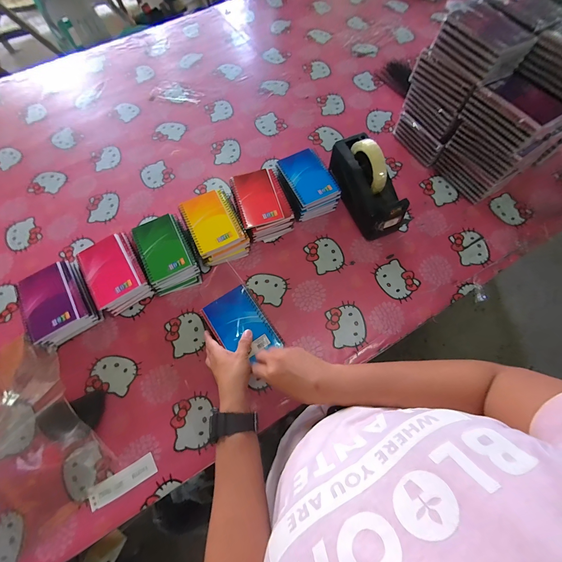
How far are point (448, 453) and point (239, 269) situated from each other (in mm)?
444

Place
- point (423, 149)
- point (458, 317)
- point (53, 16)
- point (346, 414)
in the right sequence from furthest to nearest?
point (53, 16) > point (458, 317) > point (423, 149) > point (346, 414)

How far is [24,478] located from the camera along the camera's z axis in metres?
0.425

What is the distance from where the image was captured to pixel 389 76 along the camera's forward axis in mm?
746

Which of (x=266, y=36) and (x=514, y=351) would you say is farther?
(x=514, y=351)

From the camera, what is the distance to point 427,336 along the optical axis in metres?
1.440

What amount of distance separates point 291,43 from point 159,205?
26.70 inches

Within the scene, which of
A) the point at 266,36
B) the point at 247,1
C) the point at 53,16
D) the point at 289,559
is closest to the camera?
the point at 289,559

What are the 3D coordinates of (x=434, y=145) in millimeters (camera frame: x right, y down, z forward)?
(347, -307, 598)

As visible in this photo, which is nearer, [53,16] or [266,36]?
[266,36]

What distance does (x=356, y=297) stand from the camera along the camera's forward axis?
0.523 m

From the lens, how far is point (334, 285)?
1.755ft

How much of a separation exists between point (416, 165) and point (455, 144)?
9.0 centimetres

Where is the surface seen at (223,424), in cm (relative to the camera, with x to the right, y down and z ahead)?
(-7.3, 18.3, 33.9)

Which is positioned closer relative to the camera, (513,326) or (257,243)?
(257,243)

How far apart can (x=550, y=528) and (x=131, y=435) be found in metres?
0.518

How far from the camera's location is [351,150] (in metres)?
0.541

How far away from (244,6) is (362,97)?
1.924 feet

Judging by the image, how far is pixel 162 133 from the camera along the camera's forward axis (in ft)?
2.265

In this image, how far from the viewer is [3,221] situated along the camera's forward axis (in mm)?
601

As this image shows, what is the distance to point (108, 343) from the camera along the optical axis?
497 mm

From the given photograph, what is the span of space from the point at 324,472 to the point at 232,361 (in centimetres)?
19.6

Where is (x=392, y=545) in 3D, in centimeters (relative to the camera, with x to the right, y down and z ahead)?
(6.9, 16.5, 16.4)
